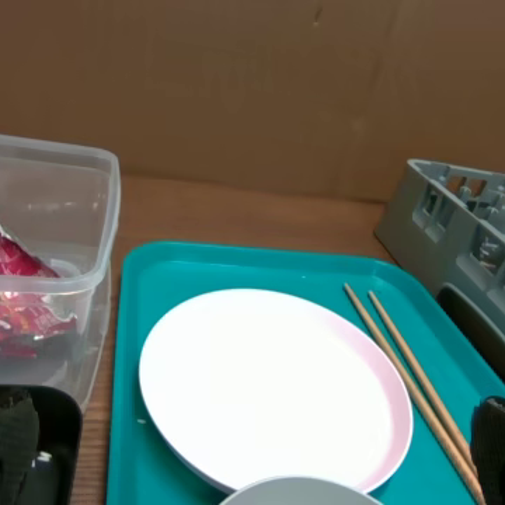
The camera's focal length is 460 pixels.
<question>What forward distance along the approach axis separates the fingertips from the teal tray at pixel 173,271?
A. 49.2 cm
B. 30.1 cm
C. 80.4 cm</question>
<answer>B</answer>
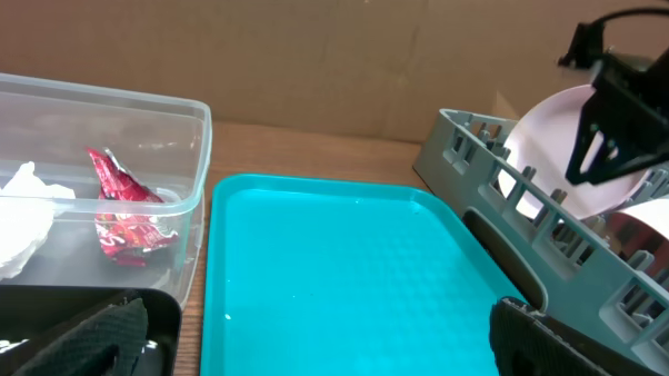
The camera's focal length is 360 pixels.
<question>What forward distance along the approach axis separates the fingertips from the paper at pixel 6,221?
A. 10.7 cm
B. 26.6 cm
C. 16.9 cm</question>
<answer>A</answer>
